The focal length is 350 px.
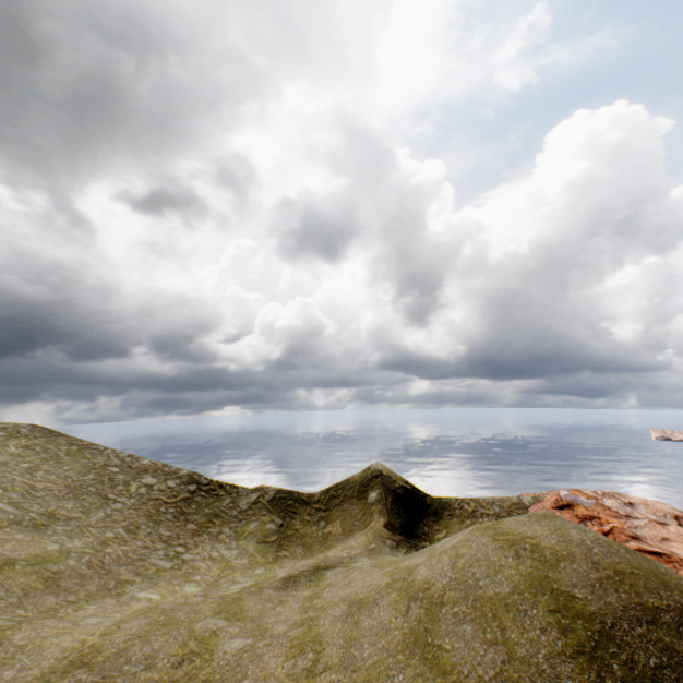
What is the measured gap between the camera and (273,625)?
1124 centimetres

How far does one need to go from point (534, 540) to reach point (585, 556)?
121 cm

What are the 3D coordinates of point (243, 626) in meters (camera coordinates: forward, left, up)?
(11.07, 3.13, -9.17)

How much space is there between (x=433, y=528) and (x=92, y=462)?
27412 mm

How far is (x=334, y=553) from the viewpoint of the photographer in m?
21.8

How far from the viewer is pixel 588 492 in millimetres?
32544

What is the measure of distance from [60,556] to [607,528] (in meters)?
28.6

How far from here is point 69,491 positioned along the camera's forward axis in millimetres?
22669

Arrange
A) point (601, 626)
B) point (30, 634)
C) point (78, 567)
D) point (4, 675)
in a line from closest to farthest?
1. point (601, 626)
2. point (4, 675)
3. point (30, 634)
4. point (78, 567)

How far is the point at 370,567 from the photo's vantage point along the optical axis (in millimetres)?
15840

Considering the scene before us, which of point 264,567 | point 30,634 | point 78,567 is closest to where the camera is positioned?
point 30,634

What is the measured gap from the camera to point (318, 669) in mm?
8686

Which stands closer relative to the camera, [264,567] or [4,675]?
[4,675]

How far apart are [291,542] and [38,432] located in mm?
23772

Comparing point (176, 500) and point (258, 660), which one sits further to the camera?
point (176, 500)

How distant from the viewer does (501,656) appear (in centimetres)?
715

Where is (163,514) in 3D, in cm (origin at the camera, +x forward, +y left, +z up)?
(2503, 1292, -1261)

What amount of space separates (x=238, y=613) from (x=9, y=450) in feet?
82.7

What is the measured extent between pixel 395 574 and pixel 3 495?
71.1 feet

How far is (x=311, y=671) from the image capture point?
8676mm

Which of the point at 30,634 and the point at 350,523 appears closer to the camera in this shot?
the point at 30,634

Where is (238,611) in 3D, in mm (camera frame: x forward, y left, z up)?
(12239, 3656, -9595)

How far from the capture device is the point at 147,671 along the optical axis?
28.5 feet
